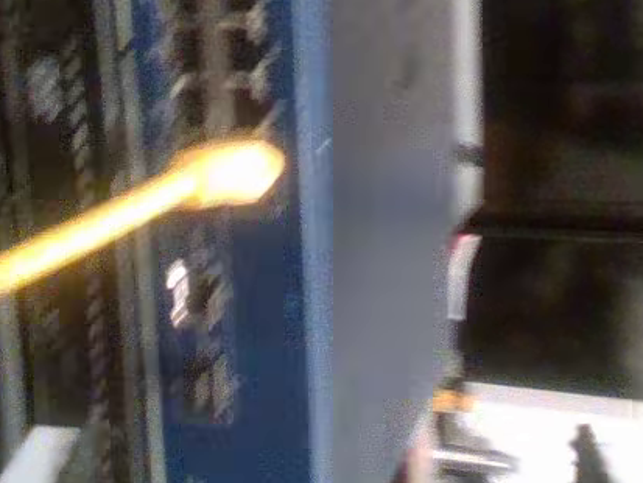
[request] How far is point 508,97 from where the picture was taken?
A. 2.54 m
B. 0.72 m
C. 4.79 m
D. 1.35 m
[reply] D
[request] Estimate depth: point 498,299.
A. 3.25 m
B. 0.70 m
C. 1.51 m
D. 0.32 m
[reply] C
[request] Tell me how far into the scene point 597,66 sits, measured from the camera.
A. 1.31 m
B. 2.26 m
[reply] A
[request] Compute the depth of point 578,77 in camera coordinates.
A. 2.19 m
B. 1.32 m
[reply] B
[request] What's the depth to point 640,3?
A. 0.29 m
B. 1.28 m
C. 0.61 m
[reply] B
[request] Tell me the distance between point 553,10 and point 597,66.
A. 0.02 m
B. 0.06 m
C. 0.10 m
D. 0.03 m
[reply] C
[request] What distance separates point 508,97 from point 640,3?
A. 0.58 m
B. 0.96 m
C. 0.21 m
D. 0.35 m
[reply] C
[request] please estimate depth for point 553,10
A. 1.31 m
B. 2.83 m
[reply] A
